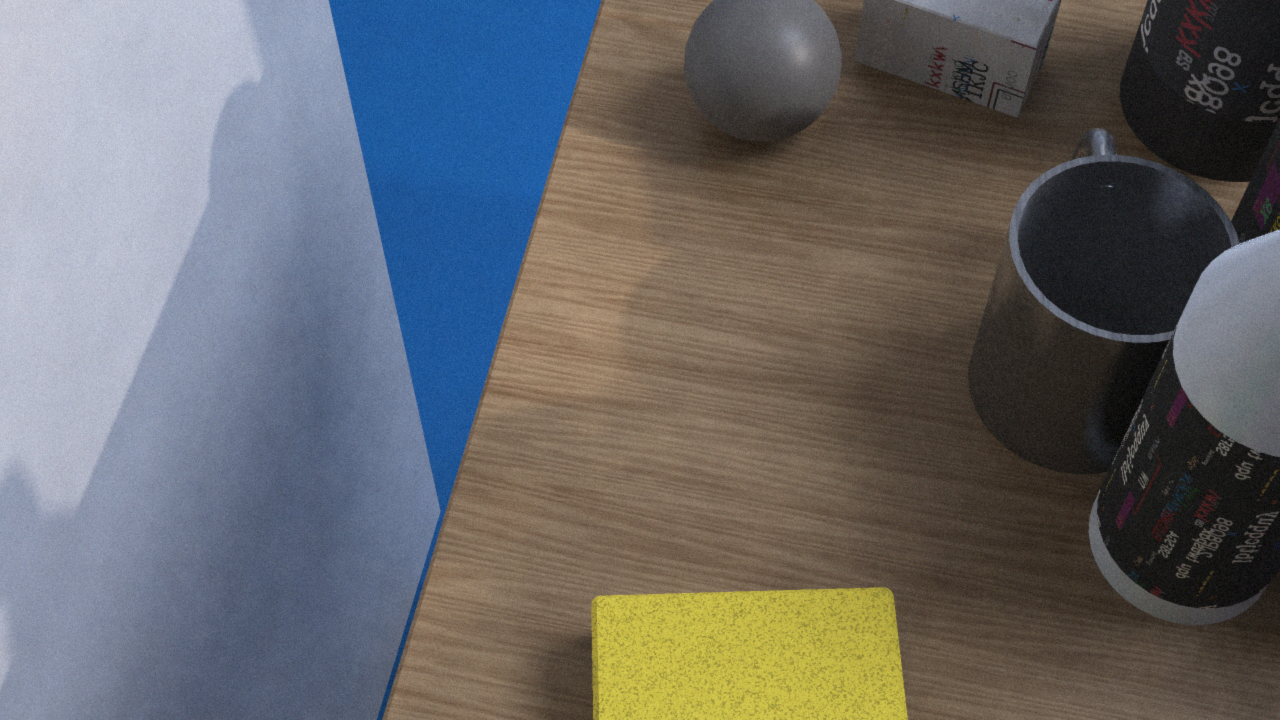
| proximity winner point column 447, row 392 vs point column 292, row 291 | point column 292, row 291 |
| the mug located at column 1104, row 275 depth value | 70 cm |
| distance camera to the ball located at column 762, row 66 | 72 cm |
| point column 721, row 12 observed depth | 73 cm |
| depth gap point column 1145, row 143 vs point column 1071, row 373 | 14 cm |
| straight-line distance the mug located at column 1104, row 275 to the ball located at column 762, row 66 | 16 cm |
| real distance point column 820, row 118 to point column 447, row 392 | 95 cm |
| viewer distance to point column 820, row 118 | 78 cm |
